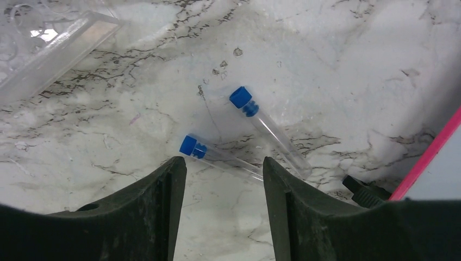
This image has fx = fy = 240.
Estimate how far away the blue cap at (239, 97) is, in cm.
16.0
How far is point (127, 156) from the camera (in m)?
0.17
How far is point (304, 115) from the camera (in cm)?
17.0
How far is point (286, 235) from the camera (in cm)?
8.3
